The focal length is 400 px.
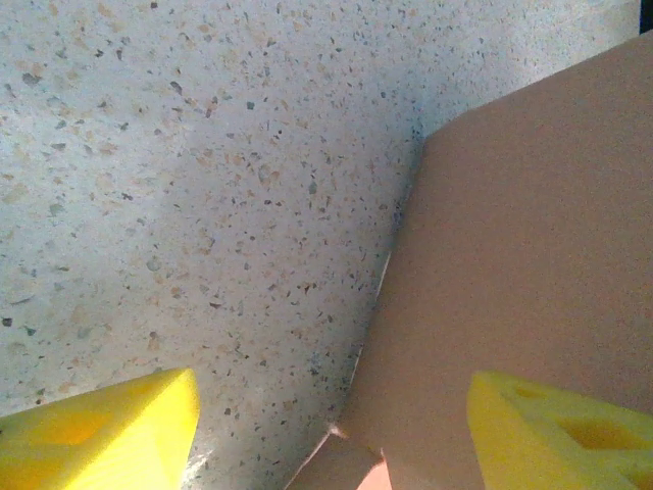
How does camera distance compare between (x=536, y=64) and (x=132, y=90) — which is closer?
(x=132, y=90)

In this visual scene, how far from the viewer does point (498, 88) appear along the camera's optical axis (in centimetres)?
26.7

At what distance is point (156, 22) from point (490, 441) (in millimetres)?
137

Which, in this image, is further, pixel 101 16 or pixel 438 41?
pixel 438 41

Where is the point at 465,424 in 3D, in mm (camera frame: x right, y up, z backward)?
(44, -57, -125)

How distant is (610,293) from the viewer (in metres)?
0.106

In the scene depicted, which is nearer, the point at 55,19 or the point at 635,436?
the point at 635,436

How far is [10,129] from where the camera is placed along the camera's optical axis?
0.092 metres

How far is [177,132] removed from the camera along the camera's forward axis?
0.390ft

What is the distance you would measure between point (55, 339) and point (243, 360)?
0.190 feet

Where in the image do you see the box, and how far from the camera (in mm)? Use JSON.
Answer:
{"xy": [531, 235], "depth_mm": 131}

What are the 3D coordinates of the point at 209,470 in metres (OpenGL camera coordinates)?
(-0.039, -0.075, -0.131)

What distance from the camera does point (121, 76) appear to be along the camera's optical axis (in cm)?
10.8

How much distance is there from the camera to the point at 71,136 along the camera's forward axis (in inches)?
3.95

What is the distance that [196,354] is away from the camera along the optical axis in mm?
127

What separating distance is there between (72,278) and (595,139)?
15.8cm

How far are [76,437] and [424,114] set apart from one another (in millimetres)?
196

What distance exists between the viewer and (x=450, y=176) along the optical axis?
0.175 meters
